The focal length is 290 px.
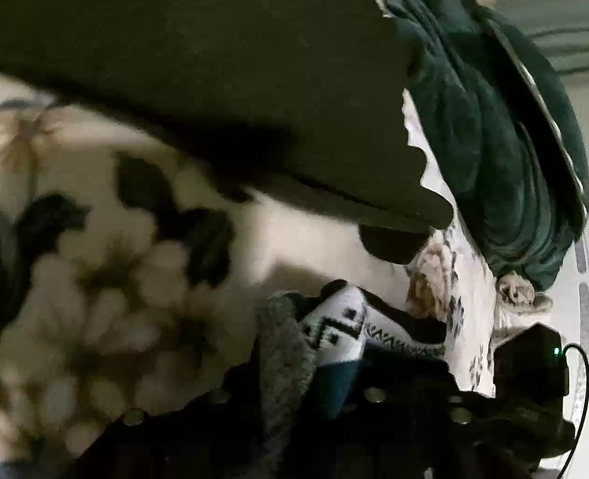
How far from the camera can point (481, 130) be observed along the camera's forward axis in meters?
0.291

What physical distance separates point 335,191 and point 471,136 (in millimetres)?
285

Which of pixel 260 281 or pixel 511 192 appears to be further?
pixel 511 192

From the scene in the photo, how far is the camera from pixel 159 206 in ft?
0.307

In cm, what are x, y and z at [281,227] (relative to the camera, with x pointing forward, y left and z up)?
(13.1, 0.6, 0.6)

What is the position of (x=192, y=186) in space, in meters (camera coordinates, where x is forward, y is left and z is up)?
(0.104, 0.039, 0.021)

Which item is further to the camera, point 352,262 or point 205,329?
point 352,262

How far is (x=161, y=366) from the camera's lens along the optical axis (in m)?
0.085

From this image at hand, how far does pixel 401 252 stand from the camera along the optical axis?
0.184 meters

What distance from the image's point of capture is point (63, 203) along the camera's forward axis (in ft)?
0.223

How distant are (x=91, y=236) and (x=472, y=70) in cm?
45.4

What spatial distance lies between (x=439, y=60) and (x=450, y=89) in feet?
0.149

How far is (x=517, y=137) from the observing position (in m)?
0.287

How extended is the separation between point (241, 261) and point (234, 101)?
6.3cm

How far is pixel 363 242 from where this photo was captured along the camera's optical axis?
0.597 ft

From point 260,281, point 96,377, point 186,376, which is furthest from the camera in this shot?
point 260,281

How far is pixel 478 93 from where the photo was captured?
0.950 feet

